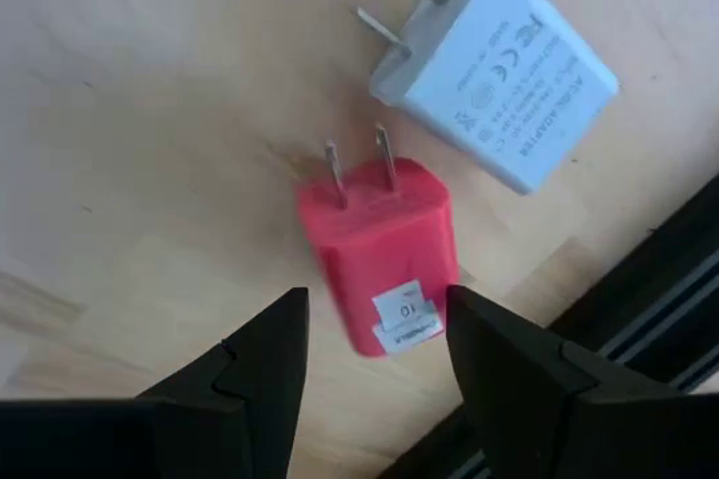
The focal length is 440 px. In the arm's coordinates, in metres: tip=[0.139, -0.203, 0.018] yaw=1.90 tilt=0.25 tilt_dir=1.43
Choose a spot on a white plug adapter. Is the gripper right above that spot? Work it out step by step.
White plug adapter: pixel (495, 81)
Spot straight below the gripper: (386, 310)
Gap right in the picture ≈ 0.024 m
Gap up in the picture ≈ 0.053 m
Picture right, in the arm's axes = (cos(yaw), sin(yaw)) = (cos(1.90), sin(1.90)) = (-0.323, 0.946)
Picture up, in the arm's axes = (-sin(yaw), cos(yaw)) = (-0.946, -0.323)
Move = gap right · picture right + gap up · picture up = 0.024 · (-0.323, 0.946) + 0.053 · (-0.946, -0.323) = (-0.058, 0.006) m
Target = tip + move = (0.139, -0.203) + (-0.058, 0.006) = (0.081, -0.197) m
Distance to move = √((-0.058)² + 0.006²) = 0.058 m
Lined up (within 0.02 m)? 0.058 ≥ 0.02, so no
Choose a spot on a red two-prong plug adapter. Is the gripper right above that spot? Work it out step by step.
Red two-prong plug adapter: pixel (380, 246)
Spot straight below the gripper: (386, 310)
Gap right in the picture ≈ -0.003 m
Gap up in the picture ≈ 0.019 m
Picture right, in the arm's axes = (cos(yaw), sin(yaw)) = (cos(1.90), sin(1.90)) = (-0.323, 0.946)
Picture up, in the arm's axes = (-sin(yaw), cos(yaw)) = (-0.946, -0.323)
Move = gap right · picture right + gap up · picture up = -0.003 · (-0.323, 0.946) + 0.019 · (-0.946, -0.323) = (-0.017, -0.009) m
Target = tip + move = (0.139, -0.203) + (-0.017, -0.009) = (0.122, -0.212) m
Distance to move = √((-0.017)² + (-0.009)²) = 0.019 m
Lined up (within 0.02 m)? 0.019 < 0.02, so yes
